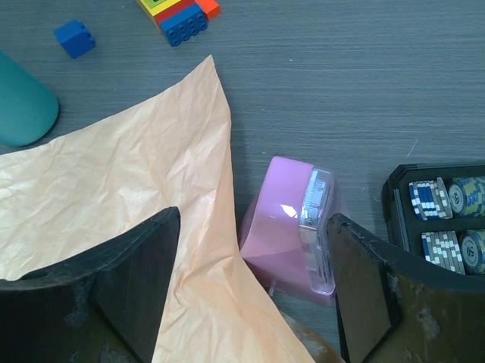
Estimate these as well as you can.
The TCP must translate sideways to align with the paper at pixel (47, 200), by 27cm left.
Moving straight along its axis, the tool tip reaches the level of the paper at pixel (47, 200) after 16cm.
